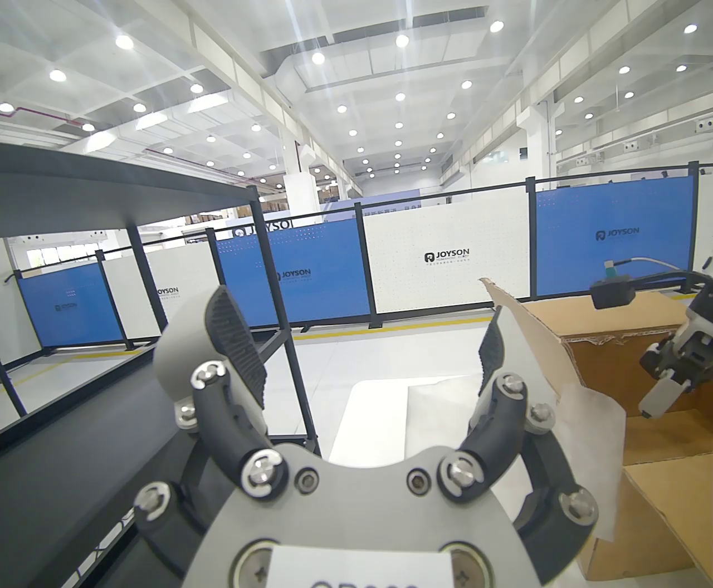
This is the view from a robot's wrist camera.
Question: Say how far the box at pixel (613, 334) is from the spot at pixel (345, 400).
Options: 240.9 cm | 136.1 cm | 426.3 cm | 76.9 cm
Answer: 136.1 cm

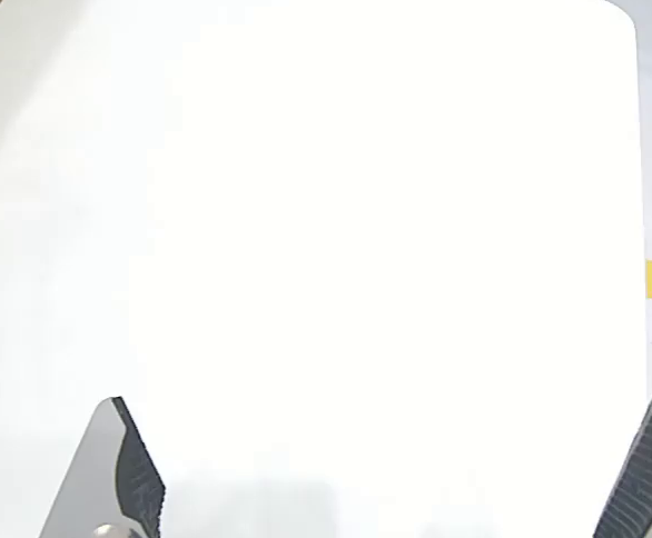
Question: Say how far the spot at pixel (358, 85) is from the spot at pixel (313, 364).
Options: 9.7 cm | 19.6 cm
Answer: 19.6 cm

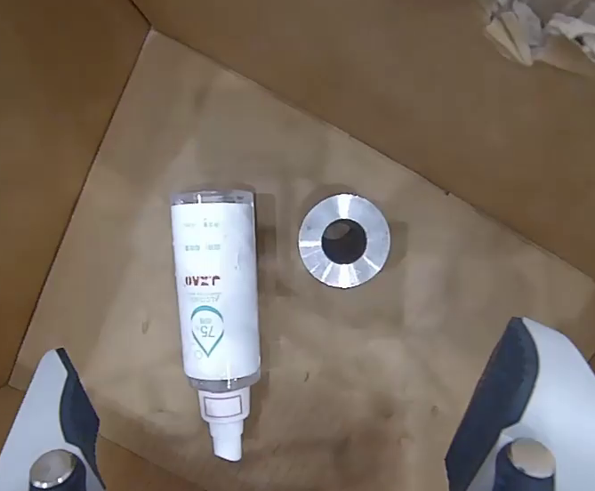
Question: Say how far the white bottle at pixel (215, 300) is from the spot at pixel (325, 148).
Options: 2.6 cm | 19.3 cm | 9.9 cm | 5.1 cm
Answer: 9.9 cm

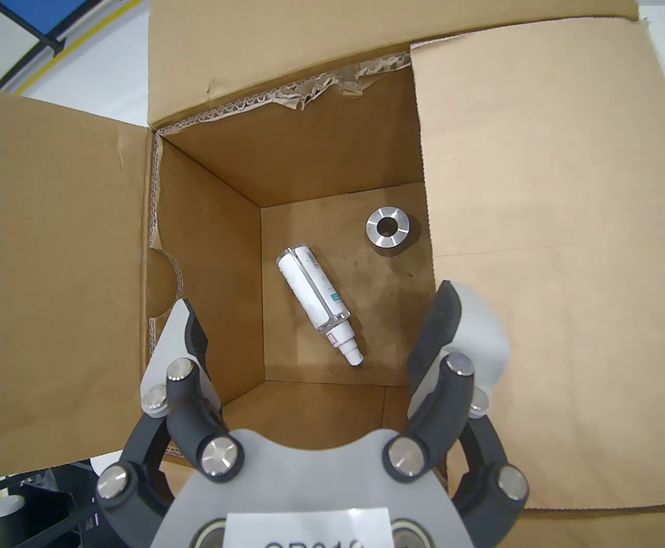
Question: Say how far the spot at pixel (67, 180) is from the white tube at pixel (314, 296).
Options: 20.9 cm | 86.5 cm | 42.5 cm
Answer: 20.9 cm

